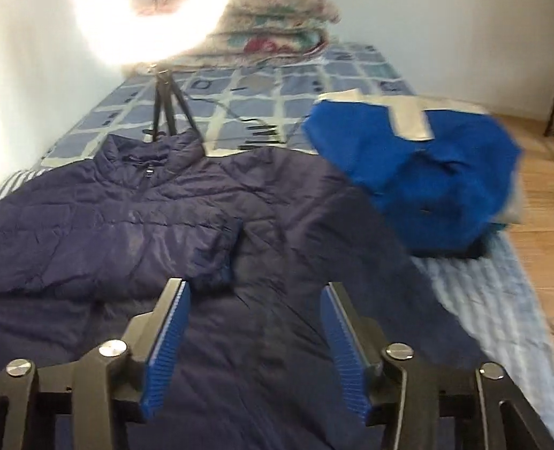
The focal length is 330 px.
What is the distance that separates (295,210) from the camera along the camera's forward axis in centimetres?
39.4

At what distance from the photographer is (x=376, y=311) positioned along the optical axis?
0.32 m

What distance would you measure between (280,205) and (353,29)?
4.357 ft

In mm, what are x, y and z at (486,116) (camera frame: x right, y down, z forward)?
(348, -166, 441)

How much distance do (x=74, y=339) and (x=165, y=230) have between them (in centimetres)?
19.0

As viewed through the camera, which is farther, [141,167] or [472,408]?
[141,167]

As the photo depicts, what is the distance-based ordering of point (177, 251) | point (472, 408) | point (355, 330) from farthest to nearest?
point (177, 251), point (355, 330), point (472, 408)

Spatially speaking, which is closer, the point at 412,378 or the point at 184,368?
the point at 412,378

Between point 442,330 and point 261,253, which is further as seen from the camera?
point 261,253

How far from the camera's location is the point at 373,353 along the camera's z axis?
0.265 feet

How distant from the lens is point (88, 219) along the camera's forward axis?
0.45 metres

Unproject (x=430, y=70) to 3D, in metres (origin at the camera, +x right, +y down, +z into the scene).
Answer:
(0.818, -0.776, 1.456)

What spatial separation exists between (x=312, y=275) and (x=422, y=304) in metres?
0.13

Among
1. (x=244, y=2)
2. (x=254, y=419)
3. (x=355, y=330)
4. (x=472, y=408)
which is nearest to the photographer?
(x=472, y=408)

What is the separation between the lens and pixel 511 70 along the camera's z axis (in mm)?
1363

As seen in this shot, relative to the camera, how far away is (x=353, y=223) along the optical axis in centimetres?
36.0

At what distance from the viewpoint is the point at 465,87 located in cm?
149.0

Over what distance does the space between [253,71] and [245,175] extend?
0.63 m

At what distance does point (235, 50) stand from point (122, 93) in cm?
40.3

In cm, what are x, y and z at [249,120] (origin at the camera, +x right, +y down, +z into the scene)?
(-6.2, -23.7, 72.6)

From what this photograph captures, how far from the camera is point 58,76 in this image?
0.68 metres

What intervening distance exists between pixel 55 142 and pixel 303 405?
0.86m

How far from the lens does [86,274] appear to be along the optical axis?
0.36 meters
